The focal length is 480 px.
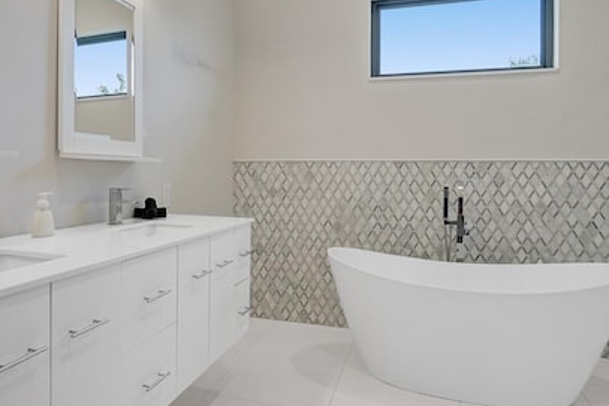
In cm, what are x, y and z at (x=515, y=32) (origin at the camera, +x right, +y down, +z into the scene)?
(151, -126, 367)

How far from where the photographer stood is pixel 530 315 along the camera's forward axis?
2.60 m

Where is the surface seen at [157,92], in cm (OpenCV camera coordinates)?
(-88, -66, 273)

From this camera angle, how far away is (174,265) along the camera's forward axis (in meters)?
1.80

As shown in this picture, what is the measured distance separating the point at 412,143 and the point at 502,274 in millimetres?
1068

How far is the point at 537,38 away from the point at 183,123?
2.60 m

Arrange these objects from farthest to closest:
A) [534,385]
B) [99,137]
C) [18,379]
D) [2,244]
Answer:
[534,385] > [99,137] > [2,244] > [18,379]

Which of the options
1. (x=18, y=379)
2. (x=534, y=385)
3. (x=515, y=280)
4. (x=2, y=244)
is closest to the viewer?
(x=18, y=379)

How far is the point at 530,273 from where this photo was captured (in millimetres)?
3295

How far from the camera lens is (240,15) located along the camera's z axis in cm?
389

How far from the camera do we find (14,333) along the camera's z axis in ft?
3.37

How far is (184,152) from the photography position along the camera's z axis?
3.09m

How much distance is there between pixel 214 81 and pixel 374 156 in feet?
4.39

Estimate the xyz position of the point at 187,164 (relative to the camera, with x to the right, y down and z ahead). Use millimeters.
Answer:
(-791, -263, 3137)

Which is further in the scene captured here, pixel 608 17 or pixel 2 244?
pixel 608 17

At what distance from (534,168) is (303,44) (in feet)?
6.20

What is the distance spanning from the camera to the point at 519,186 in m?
3.54

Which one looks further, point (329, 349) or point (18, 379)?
point (329, 349)

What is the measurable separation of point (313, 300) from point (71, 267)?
280 centimetres

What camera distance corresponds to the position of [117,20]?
2.26 meters

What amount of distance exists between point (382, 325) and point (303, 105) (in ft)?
5.97

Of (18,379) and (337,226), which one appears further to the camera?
(337,226)

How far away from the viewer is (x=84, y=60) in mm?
2024
